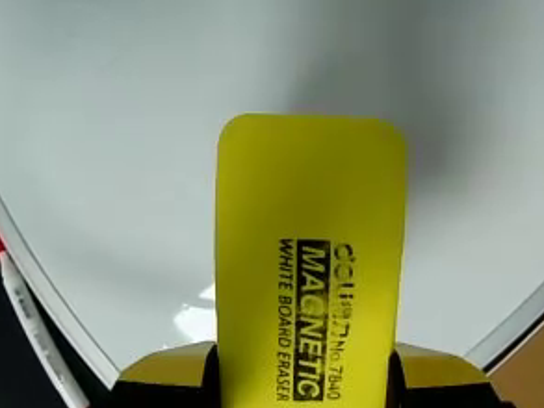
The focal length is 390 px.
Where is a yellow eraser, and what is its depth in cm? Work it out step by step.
Location: (307, 184)
Endpoints: (216, 298), (396, 298)
Apparent span = 396 - 216 = 180 px
Actual span ≈ 4.4 cm
Depth = focal length · actual span / apparent span = 390 · 4.4 / 180 = 9.5 cm
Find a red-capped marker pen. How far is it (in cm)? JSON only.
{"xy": [43, 345], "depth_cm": 19.3}
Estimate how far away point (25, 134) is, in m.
0.20
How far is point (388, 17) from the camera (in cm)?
19.6
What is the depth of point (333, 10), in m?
0.20
